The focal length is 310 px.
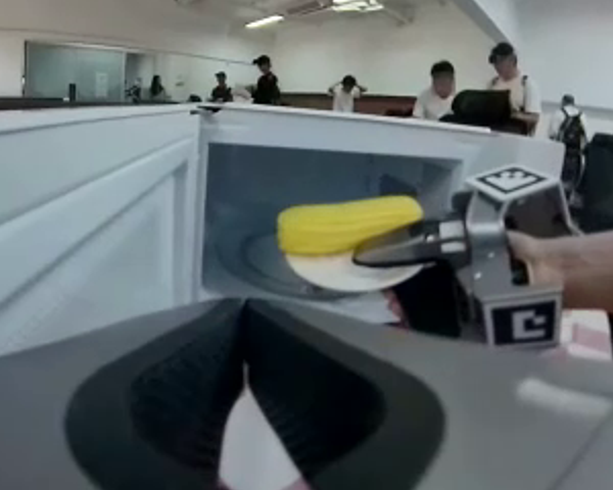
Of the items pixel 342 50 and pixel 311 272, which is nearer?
pixel 311 272

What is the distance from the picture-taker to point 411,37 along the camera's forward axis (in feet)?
13.003

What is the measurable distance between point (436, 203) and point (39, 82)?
5455 mm

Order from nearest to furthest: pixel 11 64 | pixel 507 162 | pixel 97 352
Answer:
pixel 97 352
pixel 507 162
pixel 11 64

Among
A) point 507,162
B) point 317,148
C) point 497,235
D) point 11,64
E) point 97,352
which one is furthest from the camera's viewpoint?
point 11,64

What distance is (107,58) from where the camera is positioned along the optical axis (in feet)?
11.783

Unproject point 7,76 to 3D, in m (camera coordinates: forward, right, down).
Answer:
(2.703, -4.395, -2.215)

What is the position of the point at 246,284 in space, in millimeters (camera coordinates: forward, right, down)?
(368, -69, 48)

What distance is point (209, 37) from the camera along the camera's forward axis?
4.357 meters

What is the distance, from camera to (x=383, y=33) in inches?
160.89

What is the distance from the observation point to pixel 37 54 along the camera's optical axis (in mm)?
2859

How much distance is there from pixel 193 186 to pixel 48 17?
544.6cm

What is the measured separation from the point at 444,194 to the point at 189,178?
0.295 meters

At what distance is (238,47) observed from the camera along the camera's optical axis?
4.675 meters

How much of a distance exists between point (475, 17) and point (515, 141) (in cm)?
332.9

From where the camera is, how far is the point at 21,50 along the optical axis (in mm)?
2658

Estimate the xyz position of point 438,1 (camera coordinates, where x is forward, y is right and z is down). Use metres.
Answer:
(3.695, 2.242, -3.467)

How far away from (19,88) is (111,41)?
5.579ft

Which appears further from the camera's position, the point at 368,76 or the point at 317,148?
the point at 368,76

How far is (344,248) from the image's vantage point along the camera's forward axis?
32.8cm

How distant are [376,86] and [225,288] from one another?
4852mm

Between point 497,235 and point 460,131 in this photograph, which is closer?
point 497,235

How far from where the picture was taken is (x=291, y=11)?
13.354ft
